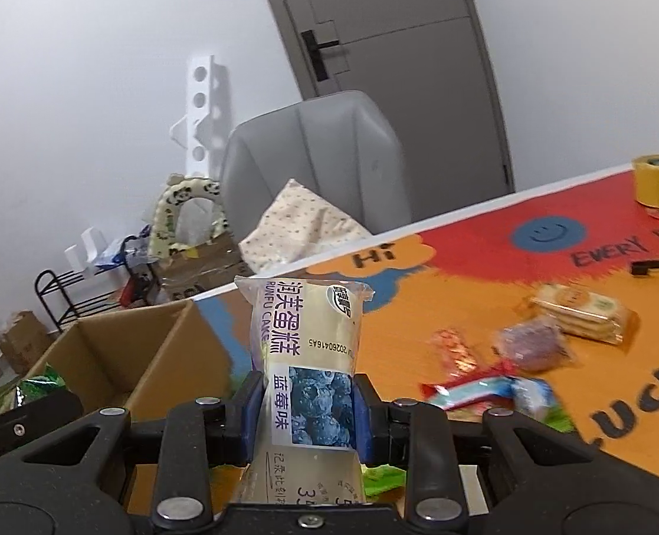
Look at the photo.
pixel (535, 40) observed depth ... 128.0 cm
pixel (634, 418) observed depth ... 23.2 cm
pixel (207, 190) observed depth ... 162.4 cm
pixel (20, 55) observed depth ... 159.9 cm
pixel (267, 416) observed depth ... 11.9 cm
